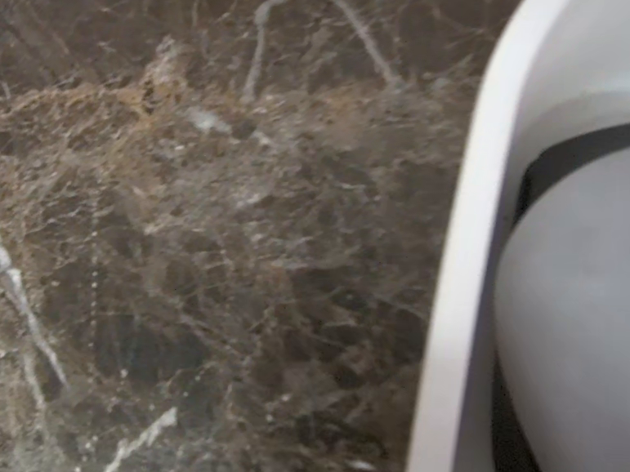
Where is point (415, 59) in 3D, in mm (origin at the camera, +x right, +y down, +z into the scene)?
(28, -49, 170)

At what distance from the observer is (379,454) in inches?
6.06

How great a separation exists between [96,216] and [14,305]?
0.041 meters

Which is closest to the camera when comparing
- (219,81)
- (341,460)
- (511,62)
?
(511,62)

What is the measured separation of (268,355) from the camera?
0.161 meters

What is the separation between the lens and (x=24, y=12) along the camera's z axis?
0.192 m

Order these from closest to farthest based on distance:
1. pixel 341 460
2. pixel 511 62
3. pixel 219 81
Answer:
1. pixel 511 62
2. pixel 341 460
3. pixel 219 81

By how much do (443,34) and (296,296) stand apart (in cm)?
8.3

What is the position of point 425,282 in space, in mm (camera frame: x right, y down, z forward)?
(28, 12, 159)

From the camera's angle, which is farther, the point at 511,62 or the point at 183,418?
the point at 183,418

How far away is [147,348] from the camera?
0.166 metres

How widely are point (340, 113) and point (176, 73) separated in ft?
0.187

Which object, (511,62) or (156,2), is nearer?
(511,62)

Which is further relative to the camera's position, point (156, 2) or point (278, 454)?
point (156, 2)

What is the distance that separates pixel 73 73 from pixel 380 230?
11.9 cm

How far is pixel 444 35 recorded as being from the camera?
169 millimetres

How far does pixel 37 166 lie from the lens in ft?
0.593

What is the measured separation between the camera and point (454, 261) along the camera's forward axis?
88mm

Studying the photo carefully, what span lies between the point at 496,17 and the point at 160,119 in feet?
0.343

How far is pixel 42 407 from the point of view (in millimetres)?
167

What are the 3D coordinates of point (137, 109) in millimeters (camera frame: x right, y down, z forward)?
(-61, -40, 179)

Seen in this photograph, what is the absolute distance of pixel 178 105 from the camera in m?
0.177

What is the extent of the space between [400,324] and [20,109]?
14.9 centimetres
